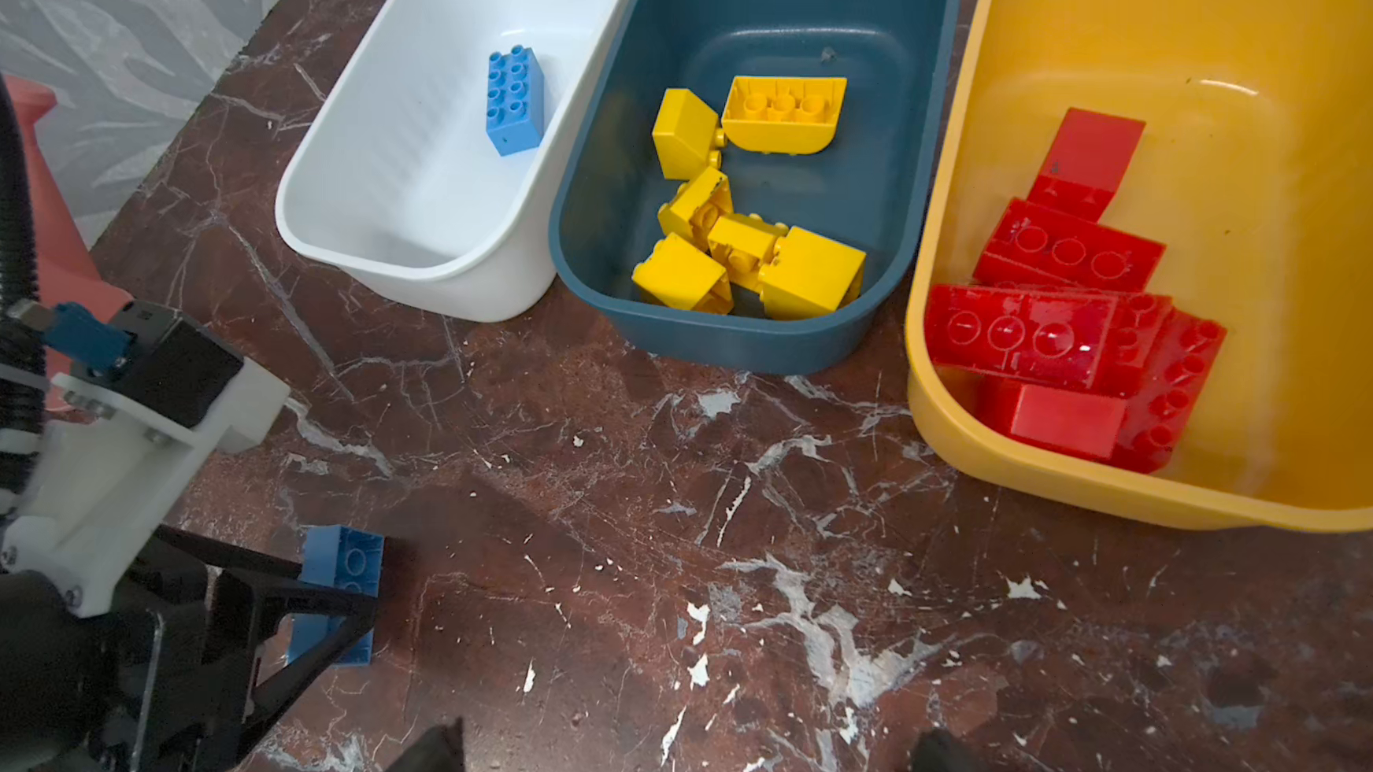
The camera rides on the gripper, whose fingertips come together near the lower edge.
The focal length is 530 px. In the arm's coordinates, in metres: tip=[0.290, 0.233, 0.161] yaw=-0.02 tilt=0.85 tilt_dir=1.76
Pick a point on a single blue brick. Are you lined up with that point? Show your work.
Single blue brick: at (515, 100)
Where the gripper would land if lowered vertically: (753, 698)
Offset right in the picture ≈ -0.132 m
Offset up in the picture ≈ 0.337 m
Picture right, in the arm's axes = (cos(yaw), sin(yaw)) = (cos(-0.02), sin(-0.02)) = (1.000, -0.020)
Picture up, in the arm's axes = (-sin(yaw), cos(yaw)) = (0.020, 1.000)
Move = offset right * picture right + offset up * picture up = -0.132 * (1.000, -0.020) + 0.337 * (0.020, 1.000) = (-0.125, 0.340) m
New position = tip + move = (0.290, 0.233) + (-0.125, 0.340) = (0.165, 0.573) m
Distance to move = sqrt((-0.125)^2 + 0.340^2) = 0.362 m
Lined up (within 0.02 m)? 0.362 >= 0.02, so no
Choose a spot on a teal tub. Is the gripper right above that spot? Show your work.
Teal tub: at (867, 95)
Where the gripper would land if lowered vertically: (753, 698)
Offset right in the picture ≈ 0.086 m
Offset up in the picture ≈ 0.304 m
Picture right, in the arm's axes = (cos(yaw), sin(yaw)) = (cos(-0.02), sin(-0.02)) = (1.000, -0.020)
Picture up, in the arm's axes = (-sin(yaw), cos(yaw)) = (0.020, 1.000)
Move = offset right * picture right + offset up * picture up = 0.086 * (1.000, -0.020) + 0.304 * (0.020, 1.000) = (0.092, 0.302) m
New position = tip + move = (0.290, 0.233) + (0.092, 0.302) = (0.382, 0.535) m
Distance to move = sqrt(0.092^2 + 0.302^2) = 0.316 m
Lined up (within 0.02 m)? 0.316 >= 0.02, so no
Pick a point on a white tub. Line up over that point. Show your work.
White tub: at (401, 186)
Where the gripper would land if lowered vertically: (753, 698)
Offset right in the picture ≈ -0.220 m
Offset up in the picture ≈ 0.303 m
Picture right, in the arm's axes = (cos(yaw), sin(yaw)) = (cos(-0.02), sin(-0.02)) = (1.000, -0.020)
Picture up, in the arm's axes = (-sin(yaw), cos(yaw)) = (0.020, 1.000)
Move = offset right * picture right + offset up * picture up = -0.220 * (1.000, -0.020) + 0.303 * (0.020, 1.000) = (-0.214, 0.307) m
New position = tip + move = (0.290, 0.233) + (-0.214, 0.307) = (0.076, 0.540) m
Distance to move = sqrt((-0.214)^2 + 0.307^2) = 0.374 m
Already lined up (within 0.02 m)? 0.374 >= 0.02, so no
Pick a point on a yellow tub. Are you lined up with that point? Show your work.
Yellow tub: at (1294, 219)
Where the gripper would land if lowered vertically: (753, 698)
Offset right in the picture ≈ 0.251 m
Offset up in the picture ≈ 0.184 m
Picture right, in the arm's axes = (cos(yaw), sin(yaw)) = (cos(-0.02), sin(-0.02)) = (1.000, -0.020)
Picture up, in the arm's axes = (-sin(yaw), cos(yaw)) = (0.020, 1.000)
Move = offset right * picture right + offset up * picture up = 0.251 * (1.000, -0.020) + 0.184 * (0.020, 1.000) = (0.255, 0.179) m
New position = tip + move = (0.290, 0.233) + (0.255, 0.179) = (0.545, 0.412) m
Distance to move = sqrt(0.255^2 + 0.179^2) = 0.312 m
Lined up (within 0.02 m)? 0.312 >= 0.02, so no
